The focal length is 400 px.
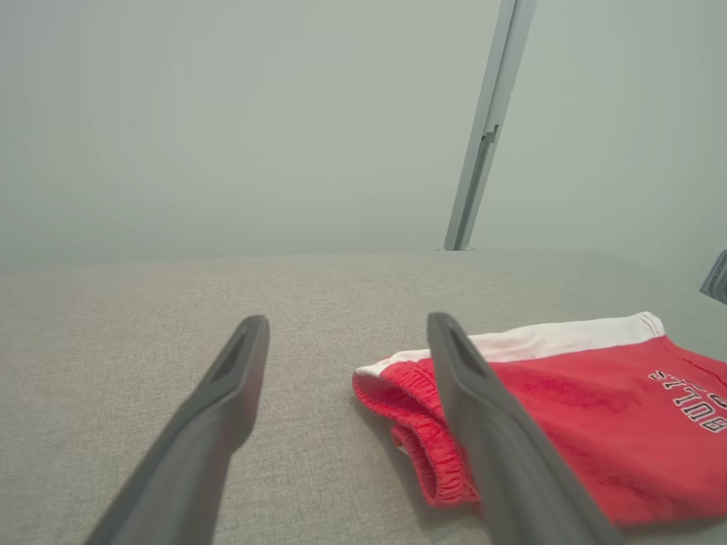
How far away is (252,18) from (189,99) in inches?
5.83

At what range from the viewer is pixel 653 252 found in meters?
1.14

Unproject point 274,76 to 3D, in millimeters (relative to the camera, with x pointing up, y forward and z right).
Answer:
(303, 633, -139)

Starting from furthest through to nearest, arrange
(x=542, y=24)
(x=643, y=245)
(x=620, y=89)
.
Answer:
1. (x=643, y=245)
2. (x=620, y=89)
3. (x=542, y=24)

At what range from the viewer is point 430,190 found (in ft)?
2.68

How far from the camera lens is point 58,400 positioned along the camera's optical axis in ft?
0.74

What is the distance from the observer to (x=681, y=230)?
44.40 inches

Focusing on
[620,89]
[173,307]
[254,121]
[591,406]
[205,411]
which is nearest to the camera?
[205,411]

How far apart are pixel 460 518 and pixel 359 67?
0.66m

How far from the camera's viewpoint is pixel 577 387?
279mm

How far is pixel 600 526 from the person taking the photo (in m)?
0.05

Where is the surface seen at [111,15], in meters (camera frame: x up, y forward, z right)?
(0.343, 0.531, -0.336)

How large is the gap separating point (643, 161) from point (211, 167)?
0.97 metres

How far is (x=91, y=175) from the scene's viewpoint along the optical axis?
1.979 ft

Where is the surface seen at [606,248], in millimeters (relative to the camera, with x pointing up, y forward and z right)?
(64, 1064, 637)

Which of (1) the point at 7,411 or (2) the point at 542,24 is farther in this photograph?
(2) the point at 542,24

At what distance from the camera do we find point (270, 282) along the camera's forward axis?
0.39 m

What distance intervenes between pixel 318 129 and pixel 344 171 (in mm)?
87

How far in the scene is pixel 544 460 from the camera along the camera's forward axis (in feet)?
0.21

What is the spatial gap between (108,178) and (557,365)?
2.173 feet

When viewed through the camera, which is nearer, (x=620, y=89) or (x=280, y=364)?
(x=280, y=364)

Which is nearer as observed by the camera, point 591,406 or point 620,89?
point 591,406

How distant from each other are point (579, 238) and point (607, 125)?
0.27m
